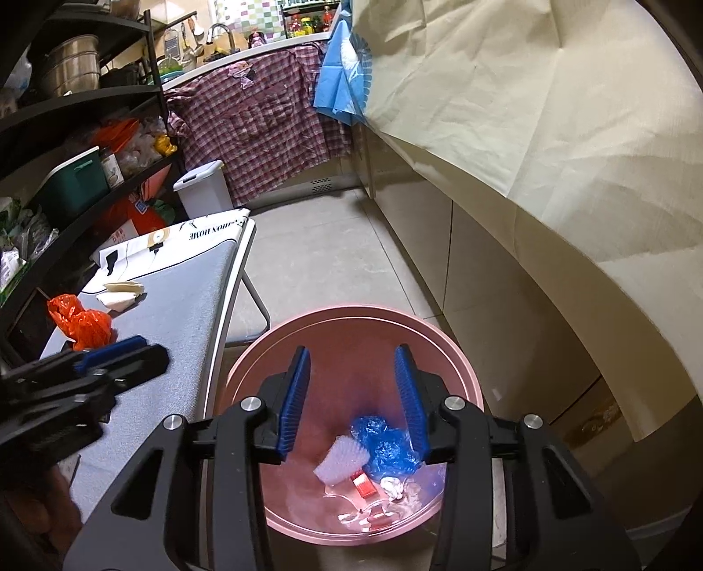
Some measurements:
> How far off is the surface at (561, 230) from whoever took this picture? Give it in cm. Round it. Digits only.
8
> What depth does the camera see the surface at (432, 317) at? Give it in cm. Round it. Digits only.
64
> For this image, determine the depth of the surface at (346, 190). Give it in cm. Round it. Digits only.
132
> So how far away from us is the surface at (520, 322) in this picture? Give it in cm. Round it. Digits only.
24
